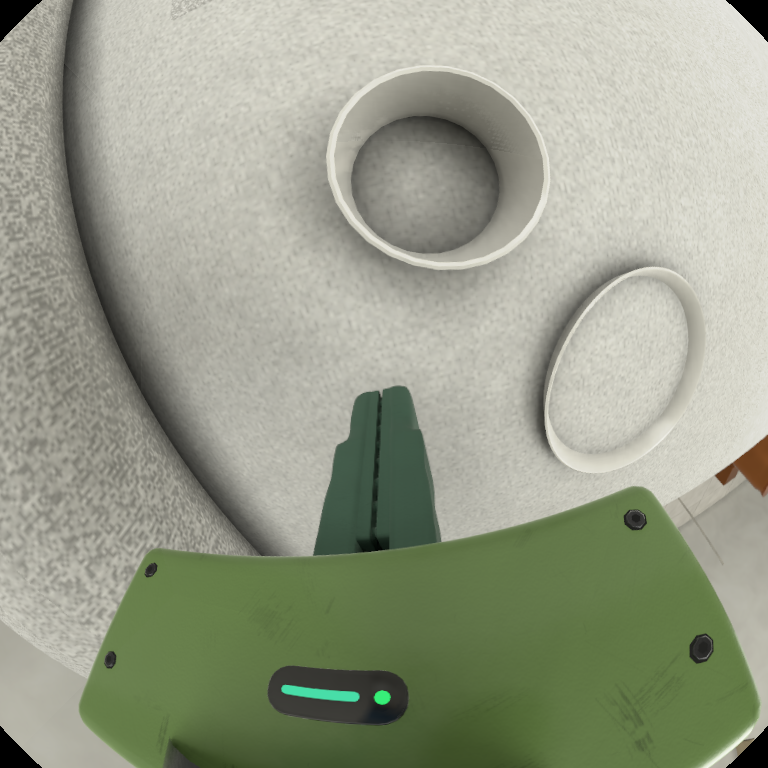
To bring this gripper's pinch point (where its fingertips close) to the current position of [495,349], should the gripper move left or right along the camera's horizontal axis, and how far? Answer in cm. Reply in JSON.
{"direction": "right", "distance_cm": 7.0}

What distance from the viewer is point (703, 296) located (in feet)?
0.520

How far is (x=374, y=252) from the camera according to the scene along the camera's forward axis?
0.164 metres

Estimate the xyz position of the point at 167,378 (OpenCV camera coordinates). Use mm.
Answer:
(-170, -4, 202)

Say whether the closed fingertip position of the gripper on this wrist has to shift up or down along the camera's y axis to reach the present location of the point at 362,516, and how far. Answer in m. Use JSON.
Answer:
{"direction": "down", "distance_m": 0.029}

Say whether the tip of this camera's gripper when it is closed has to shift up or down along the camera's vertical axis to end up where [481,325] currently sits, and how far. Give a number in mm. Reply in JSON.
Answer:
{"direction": "up", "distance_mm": 39}

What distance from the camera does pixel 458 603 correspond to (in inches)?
1.34

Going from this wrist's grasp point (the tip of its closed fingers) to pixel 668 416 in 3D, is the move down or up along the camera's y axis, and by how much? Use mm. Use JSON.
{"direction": "down", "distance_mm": 28}

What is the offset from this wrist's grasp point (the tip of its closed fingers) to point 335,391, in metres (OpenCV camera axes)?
(-0.034, 0.002, 0.059)

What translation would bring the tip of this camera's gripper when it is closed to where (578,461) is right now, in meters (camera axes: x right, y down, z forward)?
(0.165, 0.064, 0.078)

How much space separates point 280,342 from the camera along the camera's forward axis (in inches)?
7.45

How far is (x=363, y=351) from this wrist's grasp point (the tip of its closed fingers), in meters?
0.053

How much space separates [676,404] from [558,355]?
0.173m

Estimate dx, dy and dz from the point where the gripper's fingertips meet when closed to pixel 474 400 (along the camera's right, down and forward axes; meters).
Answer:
(0.061, 0.008, 0.061)

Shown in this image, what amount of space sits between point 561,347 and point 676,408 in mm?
174

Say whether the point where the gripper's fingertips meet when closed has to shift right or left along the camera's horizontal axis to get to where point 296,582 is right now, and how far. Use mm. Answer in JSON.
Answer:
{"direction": "left", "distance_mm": 16}

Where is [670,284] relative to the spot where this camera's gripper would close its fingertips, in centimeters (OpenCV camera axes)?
(21.7, -7.9, 0.9)

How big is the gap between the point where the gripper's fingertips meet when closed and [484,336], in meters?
0.080

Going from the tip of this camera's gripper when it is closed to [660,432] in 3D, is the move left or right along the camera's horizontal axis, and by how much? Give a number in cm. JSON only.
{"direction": "right", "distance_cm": 26.2}

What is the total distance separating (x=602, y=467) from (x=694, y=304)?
6.45 inches
